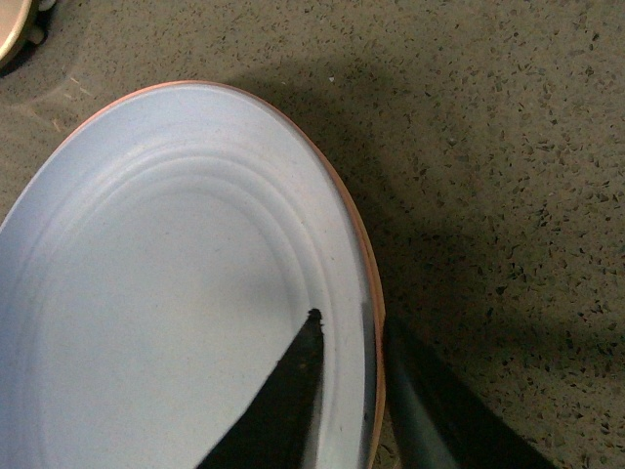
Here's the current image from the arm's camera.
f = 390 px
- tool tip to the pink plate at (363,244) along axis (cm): 2
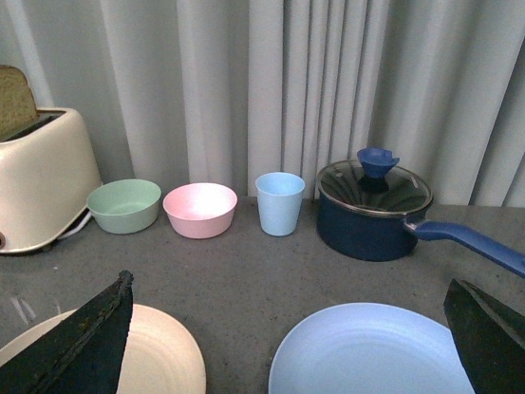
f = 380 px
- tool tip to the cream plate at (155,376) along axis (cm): 16
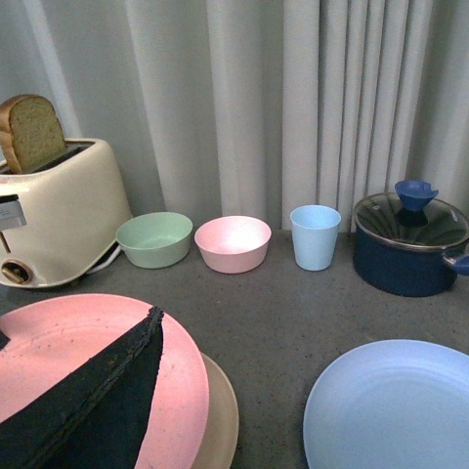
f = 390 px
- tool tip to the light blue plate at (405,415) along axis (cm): 16
